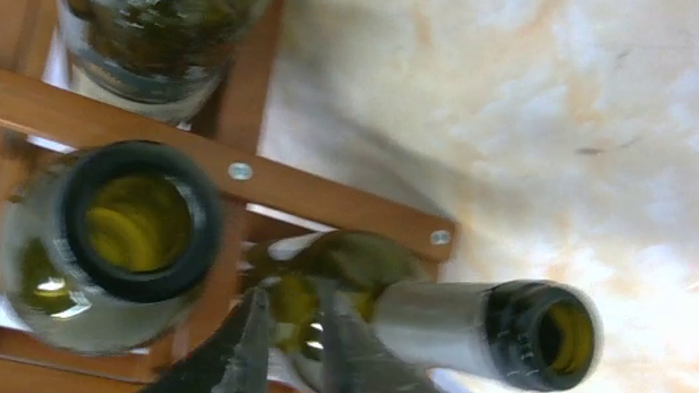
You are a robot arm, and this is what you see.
<question>Which of the gripper's sides, right or left, faces the green wine bottle at pixel (505, 331) from the wrist camera's view?</question>
<answer>right</answer>
<question>From the camera's view, to sweep the green wine bottle at pixel (505, 331) away from the gripper, do you sweep to the right?</question>
<answer>yes</answer>
